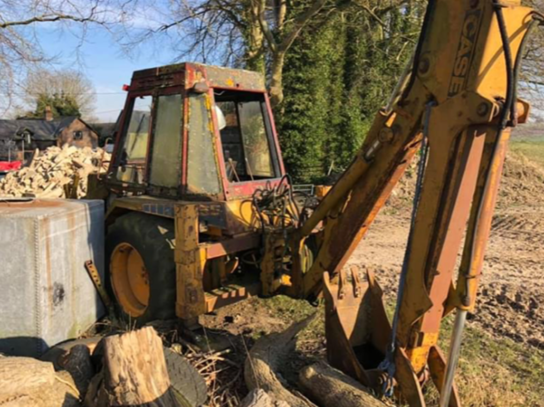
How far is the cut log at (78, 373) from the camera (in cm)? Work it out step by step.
Endpoints: (73, 346), (83, 396)
True span ≈ 35.3 cm
Span in the image = sqrt((83 - 73)^2 + (396 - 346)^2) = 51 px
Focal length ≈ 500 px
Distance from the camera = focal length * true span / span in the image = 500 * 35.3 / 51 = 346.1 cm
